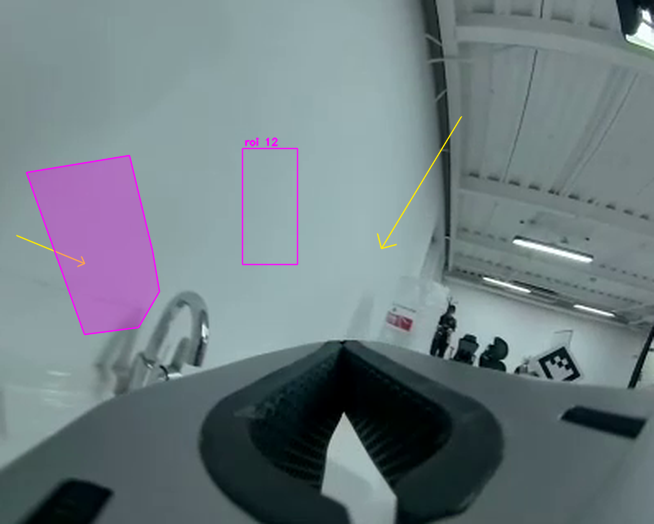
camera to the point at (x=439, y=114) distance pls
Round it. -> 182 cm
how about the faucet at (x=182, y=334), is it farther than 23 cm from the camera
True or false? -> True
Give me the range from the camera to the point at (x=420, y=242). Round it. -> 241 cm
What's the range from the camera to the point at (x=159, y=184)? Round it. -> 37 cm
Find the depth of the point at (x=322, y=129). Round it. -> 67 cm
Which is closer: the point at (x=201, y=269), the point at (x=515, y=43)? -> The point at (x=201, y=269)
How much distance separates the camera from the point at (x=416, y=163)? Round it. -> 160 cm
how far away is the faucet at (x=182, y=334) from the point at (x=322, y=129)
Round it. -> 66 cm
